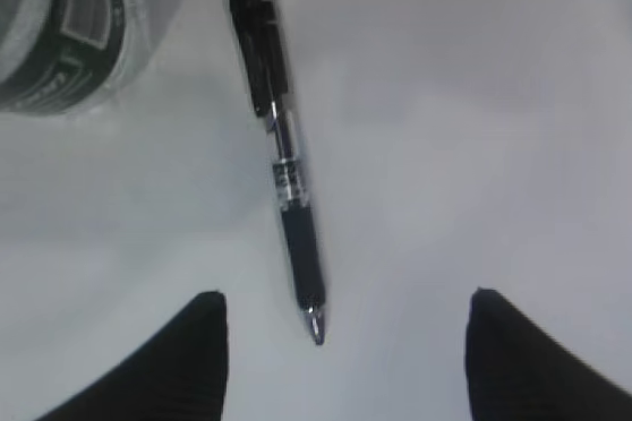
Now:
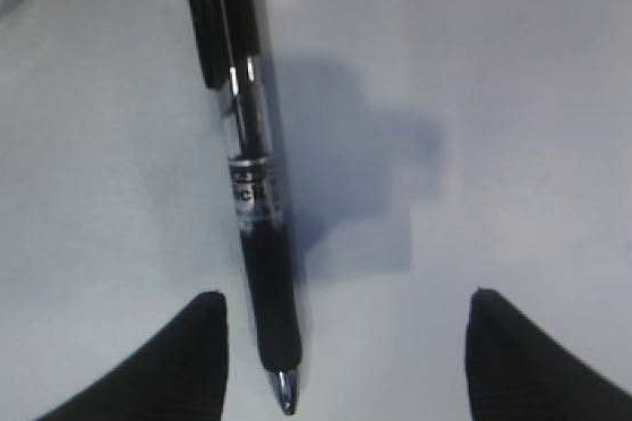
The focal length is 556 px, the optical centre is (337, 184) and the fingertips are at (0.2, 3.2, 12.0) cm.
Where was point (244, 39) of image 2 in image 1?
[278, 82]
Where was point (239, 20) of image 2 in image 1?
[276, 72]
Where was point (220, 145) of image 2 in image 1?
[264, 154]
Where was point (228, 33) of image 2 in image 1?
[269, 81]
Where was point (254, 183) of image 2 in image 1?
[289, 174]
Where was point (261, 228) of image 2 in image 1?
[293, 204]
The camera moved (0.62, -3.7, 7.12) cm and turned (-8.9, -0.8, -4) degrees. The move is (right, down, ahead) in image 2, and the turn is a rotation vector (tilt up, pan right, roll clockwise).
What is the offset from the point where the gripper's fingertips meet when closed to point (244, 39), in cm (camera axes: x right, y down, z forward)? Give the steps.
Match in image 1: (278, 82)
Lens distortion: small
Without the rotation = (278, 82) rotated by (8.9, 0.8, 4) degrees = (294, -14)
Shift in y = -14 − 39 = -53 px
Pixels from centre = -14 − 184 = -198 px
Depth = (focal length × move down − pixels from centre × move ahead) ÷ shift = (556 × (-3.7) − (-198) × 7.12) ÷ (-53) = (-2057.2 − (-1409.76)) ÷ (-53) = -647.44 ÷ (-53) = 12.2 cm
Right of the camera = (x − centre x) × depth ÷ focal length = (244 − 337) × 12.2 ÷ 556 = -2.0 cm
Down from the camera = (y − centre y) × depth ÷ focal length = (39 − 184) × 12.2 ÷ 556 = -3.2 cm
From the fingertips = (right, down, depth) − fingertips = (-2.0, -3.2, 12.2) − (0.2, 3.2, 12.0) = (-2.2, -6.4, 0.2) cm
If I closed now, would that point be between the fingertips? no
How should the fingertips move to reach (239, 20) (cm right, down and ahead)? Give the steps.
Match in image 1: (276, 72)
Lens distortion: small
Without the rotation = (276, 72) rotated by (8.9, 0.8, 4) degrees = (293, -25)
Shift in x = 293 − 239 = 54 px
Pixels from centre = 293 − 337 = -44 px
Depth = (focal length × move right − pixels from centre × move ahead) ÷ shift = (556 × 0.62 − (-44) × 7.12) ÷ 54 = (344.72 − (-313.28)) ÷ 54 = 658 ÷ 54 = 12.2 cm
Right of the camera = (x − centre x) × depth ÷ focal length = (239 − 337) × 12.2 ÷ 556 = -2.2 cm
Down from the camera = (y − centre y) × depth ÷ focal length = (20 − 184) × 12.2 ÷ 556 = -3.6 cm
From the fingertips = (right, down, depth) − fingertips = (-2.2, -3.6, 12.2) − (0.2, 3.2, 12.0) = (-2.4, -6.8, 0.2) cm
If I closed now, would that point be between the fingertips? no
